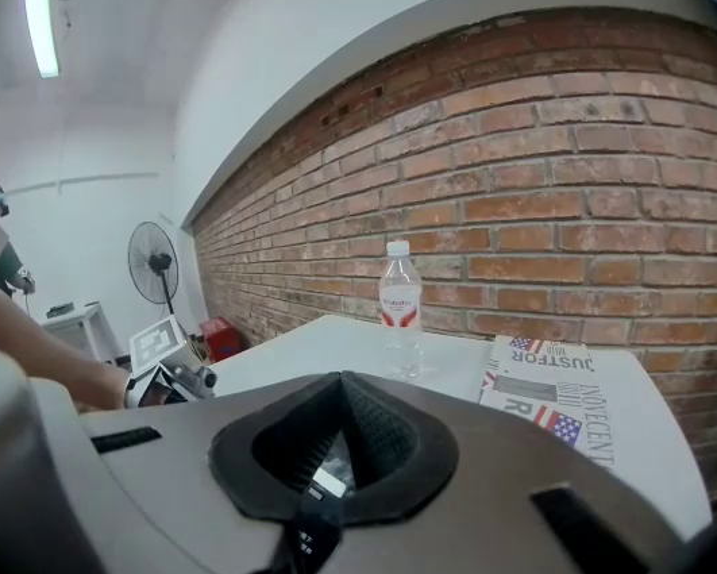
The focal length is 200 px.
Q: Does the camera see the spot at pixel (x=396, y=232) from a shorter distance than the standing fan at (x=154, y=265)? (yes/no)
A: yes
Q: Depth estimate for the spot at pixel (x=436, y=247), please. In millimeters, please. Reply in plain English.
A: The camera sees the spot at pixel (x=436, y=247) at a depth of 439 mm.
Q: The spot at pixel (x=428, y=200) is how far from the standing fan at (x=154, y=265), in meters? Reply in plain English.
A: The vector from the standing fan at (x=154, y=265) to the spot at pixel (x=428, y=200) has a length of 2.354 m.
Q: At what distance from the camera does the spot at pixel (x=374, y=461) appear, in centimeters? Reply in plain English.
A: The range from the camera to the spot at pixel (x=374, y=461) is 8.0 cm.
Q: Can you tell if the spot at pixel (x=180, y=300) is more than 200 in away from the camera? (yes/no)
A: no
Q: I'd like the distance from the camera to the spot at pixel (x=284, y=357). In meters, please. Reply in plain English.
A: The depth of the spot at pixel (x=284, y=357) is 0.448 m.
